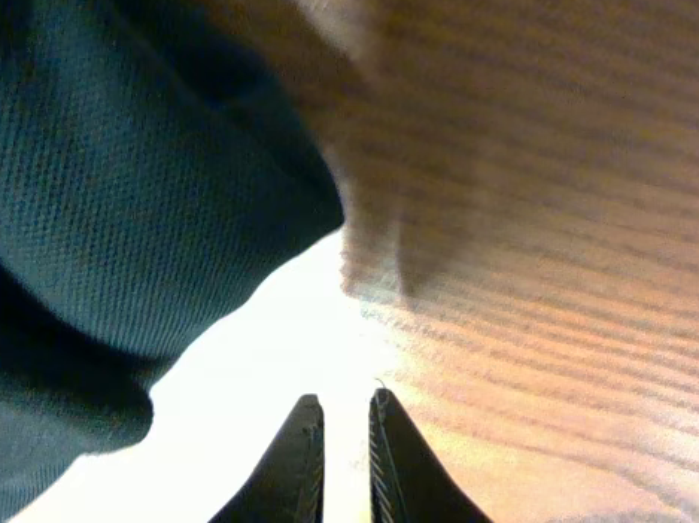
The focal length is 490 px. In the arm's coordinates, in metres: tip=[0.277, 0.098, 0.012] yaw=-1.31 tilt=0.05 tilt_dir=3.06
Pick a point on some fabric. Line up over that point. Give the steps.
Fabric: at (100, 179)
Spot straight below the gripper: (344, 345)
Error right in the picture ~ -0.037 m
Error up in the picture ~ 0.050 m
Picture right, in the arm's axes = (cos(yaw), sin(yaw)) = (cos(-1.31), sin(-1.31)) = (0.258, -0.966)
Picture up, in the arm's axes = (-sin(yaw), cos(yaw)) = (0.966, 0.258)
Move = error right * picture right + error up * picture up = -0.037 * (0.258, -0.966) + 0.050 * (0.966, 0.258) = (0.039, 0.049) m
Target = tip + move = (0.277, 0.098) + (0.039, 0.049) = (0.316, 0.147) m
Length of the move = sqrt(0.039**2 + 0.049**2) = 0.063 m
Lined up to begin with (within 0.02 m)? 0.063 >= 0.02, so no
